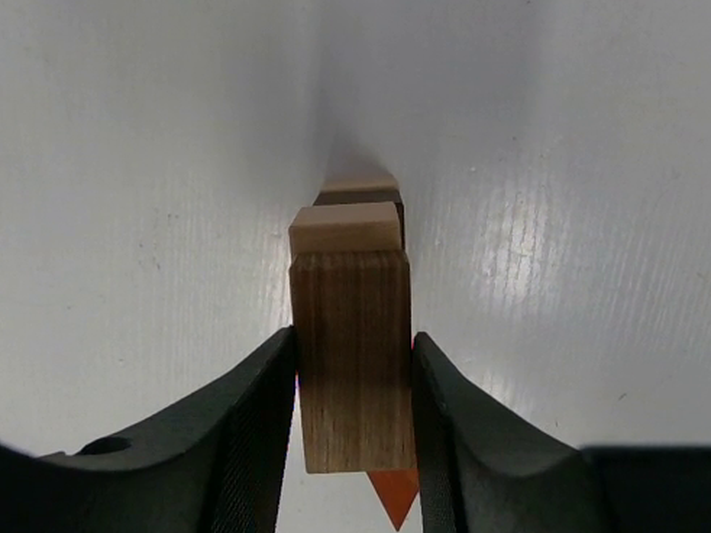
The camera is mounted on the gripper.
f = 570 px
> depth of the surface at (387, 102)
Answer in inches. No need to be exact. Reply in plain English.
The distance from the camera to the surface at (387, 102) is 9 inches.
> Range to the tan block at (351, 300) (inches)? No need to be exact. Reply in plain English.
From the viewpoint of this photo, the tan block at (351, 300) is 6 inches away.
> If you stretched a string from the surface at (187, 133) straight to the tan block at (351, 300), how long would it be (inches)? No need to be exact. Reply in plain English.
The surface at (187, 133) and the tan block at (351, 300) are 5 inches apart.
